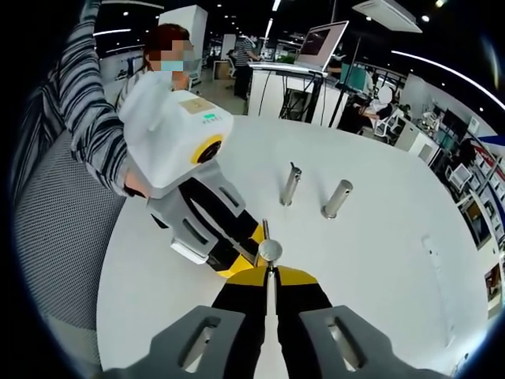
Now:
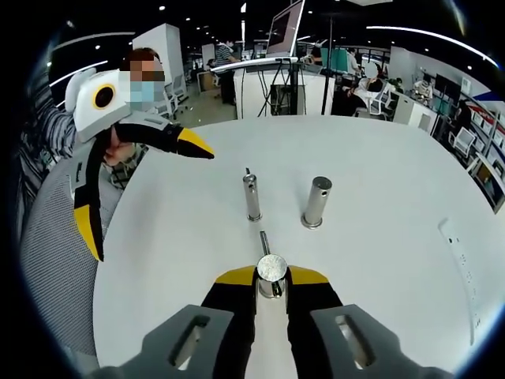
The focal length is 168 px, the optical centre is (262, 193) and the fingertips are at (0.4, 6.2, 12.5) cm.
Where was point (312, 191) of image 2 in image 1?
[337, 189]
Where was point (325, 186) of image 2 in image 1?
[348, 187]
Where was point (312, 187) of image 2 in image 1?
[339, 186]
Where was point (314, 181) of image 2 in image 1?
[341, 182]
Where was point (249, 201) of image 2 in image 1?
[288, 188]
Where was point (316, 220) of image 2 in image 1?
[332, 213]
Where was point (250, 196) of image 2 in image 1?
[291, 184]
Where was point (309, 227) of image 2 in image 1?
[327, 217]
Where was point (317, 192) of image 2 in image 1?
[342, 190]
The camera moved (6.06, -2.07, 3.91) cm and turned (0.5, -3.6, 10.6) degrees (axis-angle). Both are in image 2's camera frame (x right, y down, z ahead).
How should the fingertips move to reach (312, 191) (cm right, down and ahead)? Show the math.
Match in image 1: (337, 189)
Lens distortion: too large to triangulate
Depth by eye ≈ 16.1 cm
Right of the camera = (x − centre x) × depth ÷ focal length = (312 − 262) × 16.1 ÷ 168 = 4.8 cm
Down from the camera = (y − centre y) × depth ÷ focal length = (191 − 193) × 16.1 ÷ 168 = -0.2 cm
From the fingertips = (right, down, depth) − fingertips = (4.8, -0.2, 16.1) − (0.4, 6.2, 12.5) = (4.4, -6.4, 3.6) cm
Between the fingers? no
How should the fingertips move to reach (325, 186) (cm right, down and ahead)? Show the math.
Match in image 1: (348, 187)
Lens distortion: too large to triangulate
Depth by eye ≈ 15.0 cm
Right of the camera ≈ 5.9 cm
Down from the camera ≈ -0.6 cm
From the fingertips = (right, down, depth) − fingertips = (5.9, -0.6, 15.0) − (0.4, 6.2, 12.5) = (5.5, -6.8, 2.5) cm
Between the fingers? no
